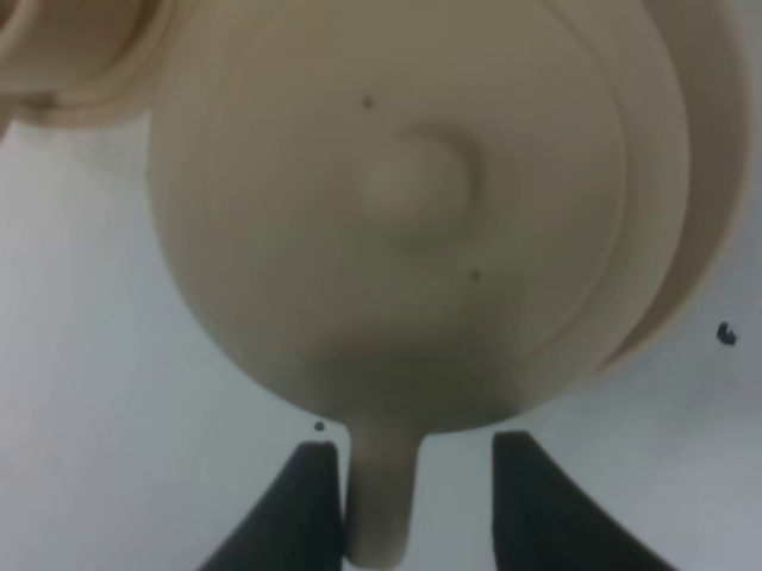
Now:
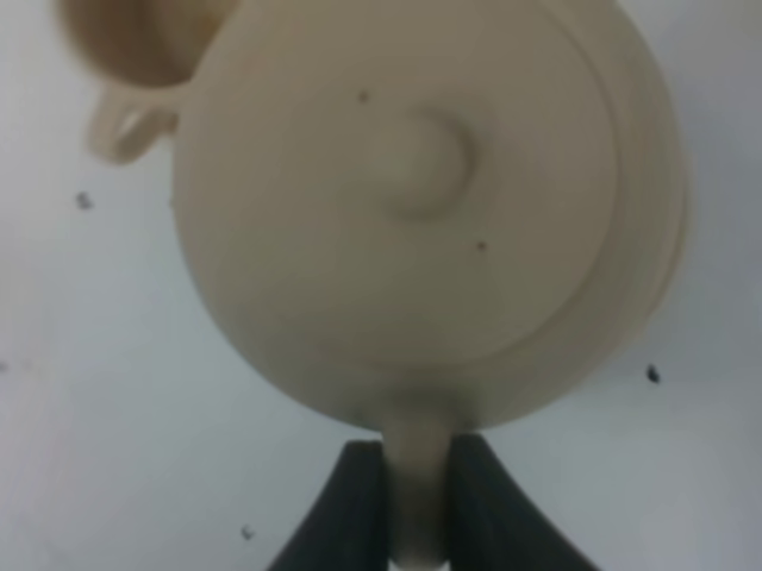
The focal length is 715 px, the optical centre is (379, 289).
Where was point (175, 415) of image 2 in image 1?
[120, 476]
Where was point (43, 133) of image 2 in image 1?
out of view
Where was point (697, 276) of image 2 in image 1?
out of view
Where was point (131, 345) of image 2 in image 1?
[49, 398]
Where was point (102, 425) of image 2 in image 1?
[39, 497]
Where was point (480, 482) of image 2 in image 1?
on the gripper
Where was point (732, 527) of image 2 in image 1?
out of view
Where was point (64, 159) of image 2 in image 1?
out of view
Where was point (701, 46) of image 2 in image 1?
out of view
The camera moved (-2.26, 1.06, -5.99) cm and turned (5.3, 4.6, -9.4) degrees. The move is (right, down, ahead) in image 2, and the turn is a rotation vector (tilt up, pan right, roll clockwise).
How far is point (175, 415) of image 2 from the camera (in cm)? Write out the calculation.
Match in image 1: (120, 476)
Lens distortion: small
With the camera's turn undone = (120, 476) rotated by (-5.3, -4.6, 9.4) degrees = (10, 503)
Shift in x = 10 − 175 = -165 px
Pixels from centre = 10 − 379 = -369 px
Depth = (focal length × move right − pixels from centre × move ahead) ÷ shift = (715 × (-2.26) − (-369) × (-5.99)) ÷ (-165) = (-1615.9 − 2210.31) ÷ (-165) = -3826.21 ÷ (-165) = 23.2 cm
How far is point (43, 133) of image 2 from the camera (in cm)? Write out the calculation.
Match in image 1: out of view, so can't triangulate
Depth by eye ≈ 23.1 cm
